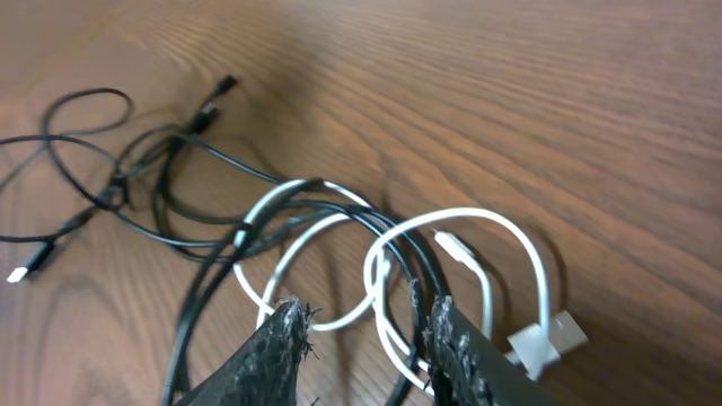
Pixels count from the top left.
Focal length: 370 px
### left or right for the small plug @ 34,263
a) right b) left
b

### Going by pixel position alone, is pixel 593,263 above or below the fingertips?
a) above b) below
a

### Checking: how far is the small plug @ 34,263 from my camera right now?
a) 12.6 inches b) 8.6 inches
a

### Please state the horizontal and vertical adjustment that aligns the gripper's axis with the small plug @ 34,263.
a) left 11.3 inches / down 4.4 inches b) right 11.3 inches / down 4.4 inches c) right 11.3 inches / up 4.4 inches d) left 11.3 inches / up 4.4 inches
a

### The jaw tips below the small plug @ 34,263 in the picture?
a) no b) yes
b

